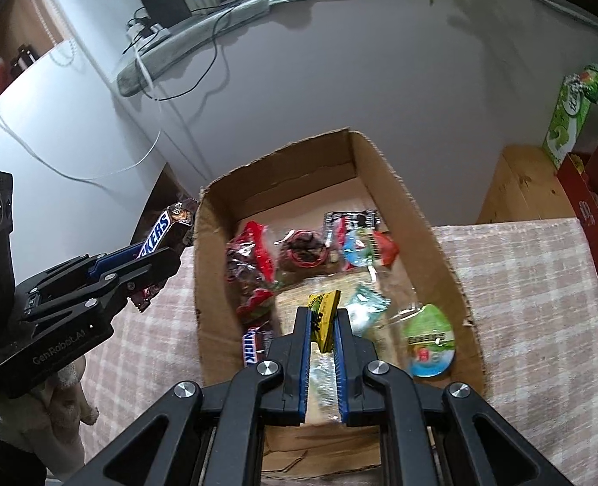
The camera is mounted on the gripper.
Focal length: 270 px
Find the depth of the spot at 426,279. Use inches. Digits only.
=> 7
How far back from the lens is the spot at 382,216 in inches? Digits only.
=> 9
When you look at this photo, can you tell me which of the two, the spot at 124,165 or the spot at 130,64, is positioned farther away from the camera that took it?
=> spot at 124,165
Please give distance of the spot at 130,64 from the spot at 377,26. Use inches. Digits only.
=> 22
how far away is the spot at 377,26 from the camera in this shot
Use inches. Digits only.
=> 14
